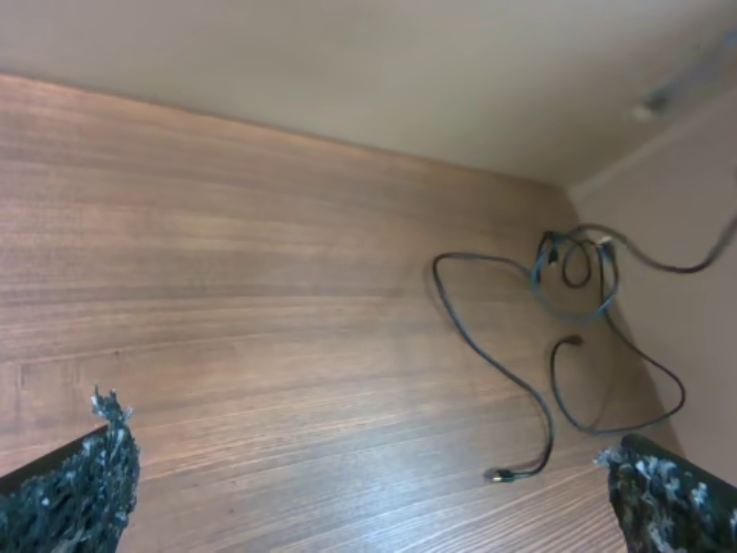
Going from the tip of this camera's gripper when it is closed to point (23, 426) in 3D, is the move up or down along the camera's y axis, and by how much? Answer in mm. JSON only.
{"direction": "down", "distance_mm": 75}

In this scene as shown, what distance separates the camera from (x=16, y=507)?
0.065 metres

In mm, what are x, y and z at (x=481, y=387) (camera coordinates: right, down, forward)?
(147, 145, 645)

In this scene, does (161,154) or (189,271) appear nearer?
(189,271)

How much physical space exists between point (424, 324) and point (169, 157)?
354mm

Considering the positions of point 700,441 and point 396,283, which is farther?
point 700,441

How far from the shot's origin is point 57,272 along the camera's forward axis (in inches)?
16.61

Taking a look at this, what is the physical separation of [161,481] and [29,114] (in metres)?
0.354

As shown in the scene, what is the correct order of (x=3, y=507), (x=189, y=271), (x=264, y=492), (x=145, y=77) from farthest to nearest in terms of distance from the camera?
(x=145, y=77) → (x=189, y=271) → (x=264, y=492) → (x=3, y=507)

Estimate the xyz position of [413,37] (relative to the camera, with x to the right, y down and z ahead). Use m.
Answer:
(0.052, -0.271, 0.562)

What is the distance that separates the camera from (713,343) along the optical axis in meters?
0.827

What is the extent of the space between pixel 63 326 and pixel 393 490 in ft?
1.124

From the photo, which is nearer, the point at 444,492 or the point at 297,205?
the point at 444,492

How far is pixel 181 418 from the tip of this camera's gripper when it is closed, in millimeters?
378

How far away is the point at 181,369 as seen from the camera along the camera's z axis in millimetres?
444

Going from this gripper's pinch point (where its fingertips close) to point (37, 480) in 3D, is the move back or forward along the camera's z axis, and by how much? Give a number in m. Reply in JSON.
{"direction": "back", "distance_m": 0.025}

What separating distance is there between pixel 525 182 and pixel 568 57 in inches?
12.59

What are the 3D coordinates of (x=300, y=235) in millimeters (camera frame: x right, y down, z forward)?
(-79, -47, 585)

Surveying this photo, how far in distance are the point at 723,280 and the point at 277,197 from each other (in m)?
0.750

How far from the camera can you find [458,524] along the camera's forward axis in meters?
0.536

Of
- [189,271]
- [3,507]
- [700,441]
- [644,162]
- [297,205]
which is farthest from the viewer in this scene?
[644,162]

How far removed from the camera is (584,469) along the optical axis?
2.266 feet

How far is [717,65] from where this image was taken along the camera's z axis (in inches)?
29.71

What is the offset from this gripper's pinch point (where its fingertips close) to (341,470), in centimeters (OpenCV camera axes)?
(-2.8, 15.6, 39.2)

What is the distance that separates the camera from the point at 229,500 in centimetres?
41.9

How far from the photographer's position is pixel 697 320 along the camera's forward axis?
0.846 m

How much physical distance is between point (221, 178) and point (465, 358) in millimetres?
375
